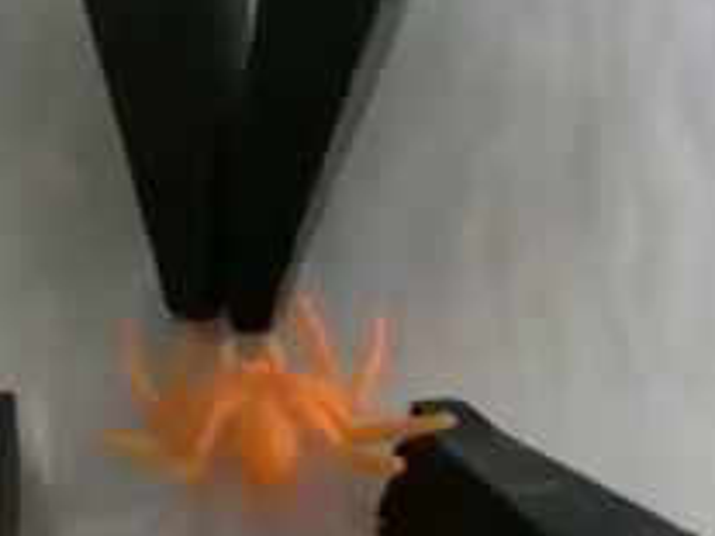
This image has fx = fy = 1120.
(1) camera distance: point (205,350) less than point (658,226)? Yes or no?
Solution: yes
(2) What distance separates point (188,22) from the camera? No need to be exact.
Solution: 10 cm
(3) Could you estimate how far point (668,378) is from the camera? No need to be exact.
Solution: 12 cm
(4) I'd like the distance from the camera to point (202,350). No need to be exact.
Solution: 10 cm
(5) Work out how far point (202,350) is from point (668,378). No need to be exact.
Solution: 5 cm
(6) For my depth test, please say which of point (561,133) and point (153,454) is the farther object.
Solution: point (561,133)
